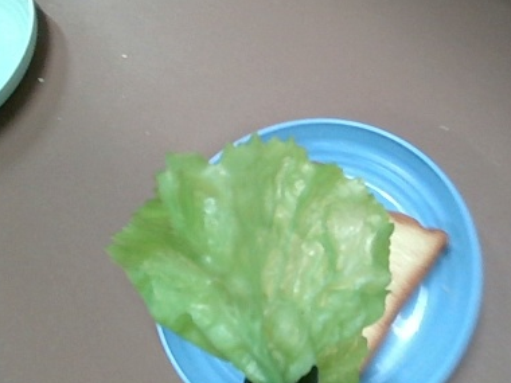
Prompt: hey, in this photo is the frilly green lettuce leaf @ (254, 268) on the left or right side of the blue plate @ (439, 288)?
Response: left

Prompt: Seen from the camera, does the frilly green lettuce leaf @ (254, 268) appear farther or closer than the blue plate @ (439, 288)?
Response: closer

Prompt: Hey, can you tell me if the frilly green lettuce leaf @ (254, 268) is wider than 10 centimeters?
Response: no

